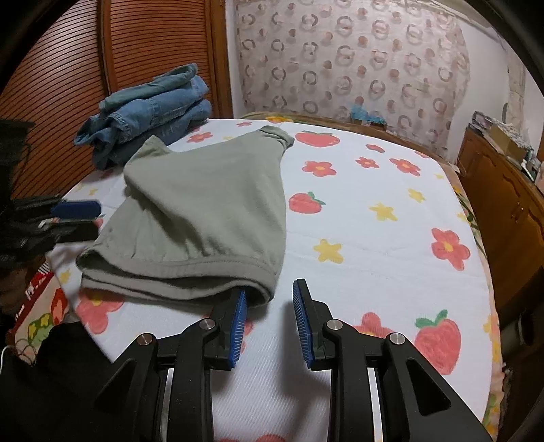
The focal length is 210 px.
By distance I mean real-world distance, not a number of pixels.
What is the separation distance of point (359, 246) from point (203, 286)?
0.402 ft

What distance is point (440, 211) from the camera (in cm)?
19.2

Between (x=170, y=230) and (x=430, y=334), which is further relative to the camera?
(x=170, y=230)

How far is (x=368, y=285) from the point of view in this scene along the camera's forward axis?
13.8cm

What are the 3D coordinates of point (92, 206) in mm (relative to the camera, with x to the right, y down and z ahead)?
(-192, -28, 170)

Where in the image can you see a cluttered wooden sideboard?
(503, 211)

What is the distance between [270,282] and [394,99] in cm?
214.6

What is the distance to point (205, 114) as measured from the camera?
428mm

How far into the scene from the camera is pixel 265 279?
0.120m

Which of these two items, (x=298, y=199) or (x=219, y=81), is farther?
(x=219, y=81)

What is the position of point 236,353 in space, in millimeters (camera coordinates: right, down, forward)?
(-14, 48, 75)

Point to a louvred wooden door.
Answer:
[67, 68]

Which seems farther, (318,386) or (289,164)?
(289,164)

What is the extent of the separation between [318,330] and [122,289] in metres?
0.144

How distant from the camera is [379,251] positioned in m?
0.159

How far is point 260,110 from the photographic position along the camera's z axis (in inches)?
83.67

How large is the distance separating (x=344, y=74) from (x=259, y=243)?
6.948ft

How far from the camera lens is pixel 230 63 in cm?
173.0

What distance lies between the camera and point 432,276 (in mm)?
137
